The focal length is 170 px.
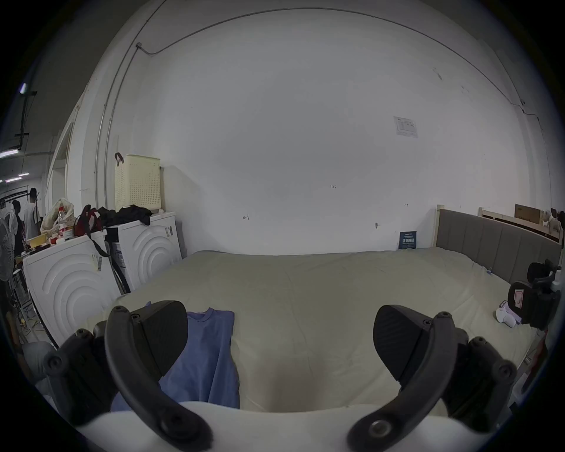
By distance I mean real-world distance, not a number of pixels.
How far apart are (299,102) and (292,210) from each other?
0.826 m

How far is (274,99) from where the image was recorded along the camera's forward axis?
1028 mm

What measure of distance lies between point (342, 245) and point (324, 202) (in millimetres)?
346

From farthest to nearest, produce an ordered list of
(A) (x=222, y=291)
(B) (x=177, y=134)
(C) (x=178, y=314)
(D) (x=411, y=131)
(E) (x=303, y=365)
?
1. (B) (x=177, y=134)
2. (D) (x=411, y=131)
3. (A) (x=222, y=291)
4. (E) (x=303, y=365)
5. (C) (x=178, y=314)

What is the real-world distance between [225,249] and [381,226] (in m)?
1.235

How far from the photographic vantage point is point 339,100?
3.196 ft

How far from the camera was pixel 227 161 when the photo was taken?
116.4 cm

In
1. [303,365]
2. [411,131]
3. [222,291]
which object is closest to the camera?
[303,365]

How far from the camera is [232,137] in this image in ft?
3.684

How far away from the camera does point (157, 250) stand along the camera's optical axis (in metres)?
0.955

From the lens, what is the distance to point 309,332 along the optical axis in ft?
1.458

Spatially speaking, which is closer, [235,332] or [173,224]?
[235,332]

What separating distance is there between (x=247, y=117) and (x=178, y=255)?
1226 mm

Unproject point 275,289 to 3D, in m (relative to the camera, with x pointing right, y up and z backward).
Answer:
(-0.033, -0.277, -0.708)

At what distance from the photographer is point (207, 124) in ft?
3.680

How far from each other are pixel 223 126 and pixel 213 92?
39.5cm

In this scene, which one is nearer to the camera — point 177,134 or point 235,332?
point 235,332

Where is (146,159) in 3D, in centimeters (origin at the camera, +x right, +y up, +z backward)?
(-109.8, 54.1, -97.8)

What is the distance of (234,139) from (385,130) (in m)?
1.163

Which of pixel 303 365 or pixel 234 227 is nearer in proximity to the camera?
pixel 303 365

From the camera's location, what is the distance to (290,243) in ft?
3.990

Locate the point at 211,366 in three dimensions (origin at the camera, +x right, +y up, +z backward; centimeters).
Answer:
(-18.1, -35.4, -29.9)

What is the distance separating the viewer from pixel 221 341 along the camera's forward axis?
1.278 ft
